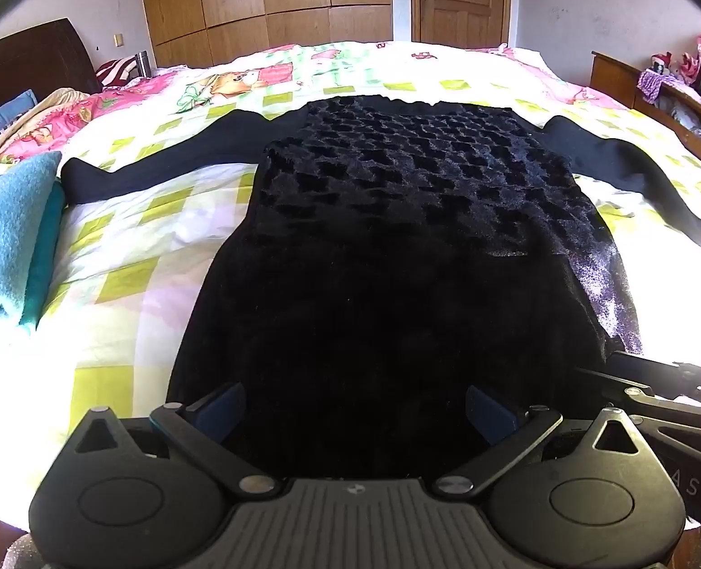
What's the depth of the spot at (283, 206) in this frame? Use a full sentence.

The image puts the spot at (283, 206) at a depth of 27.6 cm.

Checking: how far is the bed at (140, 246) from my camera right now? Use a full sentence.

The z-distance from the camera to the bed at (140, 246) is 26.7 cm.

